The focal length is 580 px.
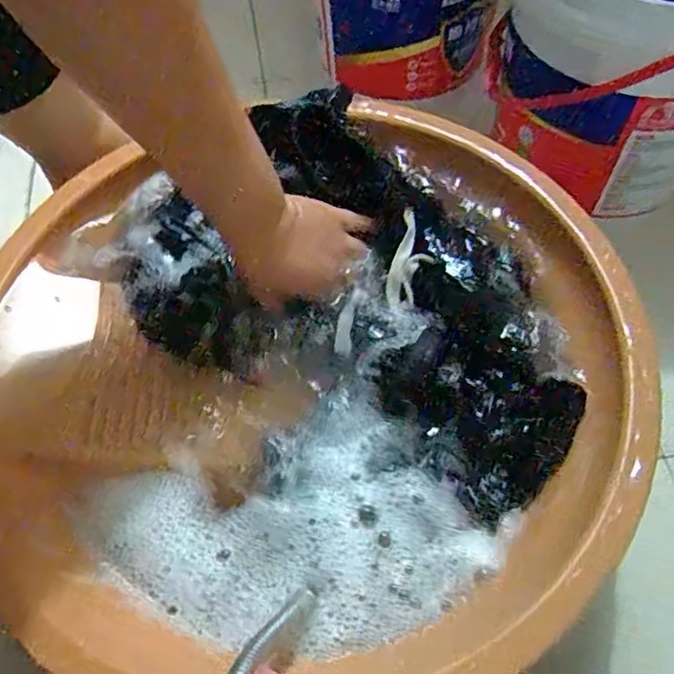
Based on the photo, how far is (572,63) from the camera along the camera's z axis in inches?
19.78

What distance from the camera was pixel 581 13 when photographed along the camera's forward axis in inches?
18.22

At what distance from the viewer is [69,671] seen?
0.312 meters

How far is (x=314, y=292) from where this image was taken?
0.464 meters

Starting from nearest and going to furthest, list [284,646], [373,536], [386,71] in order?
[284,646]
[373,536]
[386,71]

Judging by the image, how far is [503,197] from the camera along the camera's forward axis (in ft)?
1.659

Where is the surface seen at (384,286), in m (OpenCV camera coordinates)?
(0.038, -0.040, 0.466)

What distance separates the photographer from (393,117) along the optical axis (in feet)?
1.783

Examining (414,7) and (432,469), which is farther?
(414,7)

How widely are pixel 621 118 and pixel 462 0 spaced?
213mm

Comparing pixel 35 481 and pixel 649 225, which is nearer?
pixel 35 481

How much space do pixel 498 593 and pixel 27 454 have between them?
0.336 meters

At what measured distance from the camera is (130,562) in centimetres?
40.1

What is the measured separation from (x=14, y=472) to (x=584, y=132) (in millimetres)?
556

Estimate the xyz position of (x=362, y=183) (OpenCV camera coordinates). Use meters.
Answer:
(0.022, -0.133, 0.504)

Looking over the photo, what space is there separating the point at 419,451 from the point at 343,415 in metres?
0.062

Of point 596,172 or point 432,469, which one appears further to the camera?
point 596,172

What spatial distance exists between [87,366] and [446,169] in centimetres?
34.6

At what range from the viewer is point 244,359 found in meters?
0.456

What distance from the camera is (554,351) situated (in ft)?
1.474

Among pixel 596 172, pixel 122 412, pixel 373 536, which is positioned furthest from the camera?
pixel 596 172

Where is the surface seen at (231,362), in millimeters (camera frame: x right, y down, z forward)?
(-83, 20, 458)

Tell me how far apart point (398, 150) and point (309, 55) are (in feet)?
1.141
